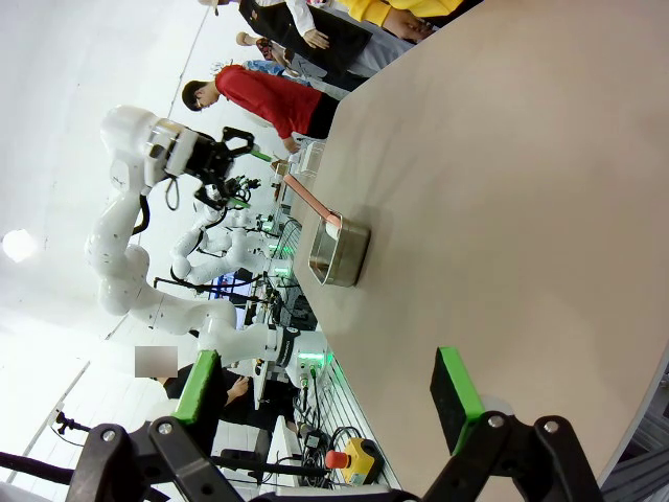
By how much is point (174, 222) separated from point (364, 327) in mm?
4199

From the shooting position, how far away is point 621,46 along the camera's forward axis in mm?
203

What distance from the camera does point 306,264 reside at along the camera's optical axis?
42.71 inches

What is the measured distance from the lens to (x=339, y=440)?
0.902 m

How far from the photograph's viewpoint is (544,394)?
23.2cm

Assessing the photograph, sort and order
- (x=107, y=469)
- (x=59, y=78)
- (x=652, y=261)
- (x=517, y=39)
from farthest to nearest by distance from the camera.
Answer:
(x=59, y=78) > (x=517, y=39) > (x=652, y=261) > (x=107, y=469)

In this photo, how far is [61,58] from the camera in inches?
127.12

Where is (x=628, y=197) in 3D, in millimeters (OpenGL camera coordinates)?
(195, 41, -198)

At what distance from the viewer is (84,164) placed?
3642mm

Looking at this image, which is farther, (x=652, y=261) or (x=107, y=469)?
(x=652, y=261)

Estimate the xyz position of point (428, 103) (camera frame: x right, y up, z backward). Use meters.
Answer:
(0.139, 0.239, -0.539)

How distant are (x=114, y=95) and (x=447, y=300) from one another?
179.42 inches

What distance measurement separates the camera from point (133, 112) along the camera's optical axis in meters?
0.611

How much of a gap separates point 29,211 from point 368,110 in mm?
4798

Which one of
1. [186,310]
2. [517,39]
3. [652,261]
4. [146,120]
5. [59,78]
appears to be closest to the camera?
[652,261]

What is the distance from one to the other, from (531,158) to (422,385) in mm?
254

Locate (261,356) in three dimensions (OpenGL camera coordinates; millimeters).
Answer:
(-229, -297, -1099)

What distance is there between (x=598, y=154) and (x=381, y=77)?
0.674m

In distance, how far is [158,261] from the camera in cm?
427.3

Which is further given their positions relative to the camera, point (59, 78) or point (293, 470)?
point (59, 78)

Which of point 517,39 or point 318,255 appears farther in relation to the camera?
point 318,255

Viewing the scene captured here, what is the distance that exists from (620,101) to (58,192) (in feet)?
16.424

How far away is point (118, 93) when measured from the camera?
3.544m
